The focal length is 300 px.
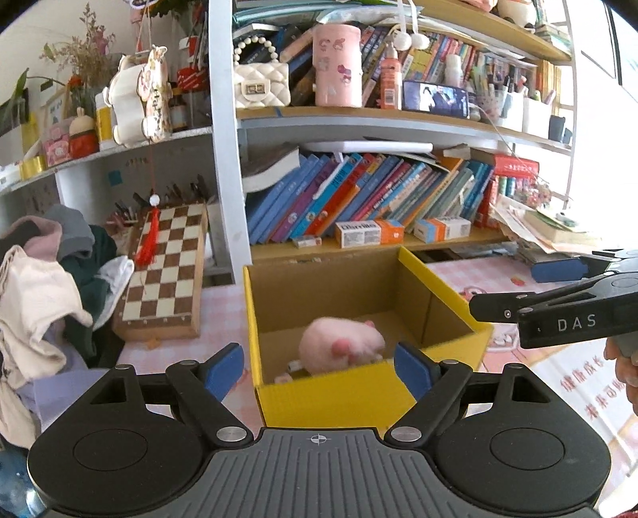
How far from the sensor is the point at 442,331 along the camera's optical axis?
35.6cm

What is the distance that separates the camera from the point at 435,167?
651 mm

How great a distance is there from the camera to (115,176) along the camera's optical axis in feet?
2.212

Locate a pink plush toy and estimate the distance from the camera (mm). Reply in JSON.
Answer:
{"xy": [341, 345], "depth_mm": 317}

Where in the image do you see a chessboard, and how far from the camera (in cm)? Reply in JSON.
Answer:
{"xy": [165, 273], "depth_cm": 45.0}

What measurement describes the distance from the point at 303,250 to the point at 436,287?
0.324 meters

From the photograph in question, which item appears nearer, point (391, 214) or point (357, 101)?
point (357, 101)

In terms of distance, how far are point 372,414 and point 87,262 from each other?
512 millimetres

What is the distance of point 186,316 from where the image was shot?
16.07 inches

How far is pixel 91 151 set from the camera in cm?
44.5

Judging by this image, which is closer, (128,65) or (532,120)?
(128,65)

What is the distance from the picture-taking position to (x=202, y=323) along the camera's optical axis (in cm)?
46.6

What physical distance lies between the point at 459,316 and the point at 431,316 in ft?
0.209

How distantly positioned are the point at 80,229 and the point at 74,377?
0.289 meters

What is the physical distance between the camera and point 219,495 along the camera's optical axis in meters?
0.041

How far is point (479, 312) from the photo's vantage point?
0.179 m

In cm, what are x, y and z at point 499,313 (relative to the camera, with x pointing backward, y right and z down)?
(-15.9, 11.1, 2.4)

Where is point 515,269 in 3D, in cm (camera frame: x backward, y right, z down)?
(-60.9, 47.3, -1.2)

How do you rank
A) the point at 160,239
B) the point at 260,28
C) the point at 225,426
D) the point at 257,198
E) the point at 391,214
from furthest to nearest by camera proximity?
the point at 391,214, the point at 257,198, the point at 160,239, the point at 260,28, the point at 225,426
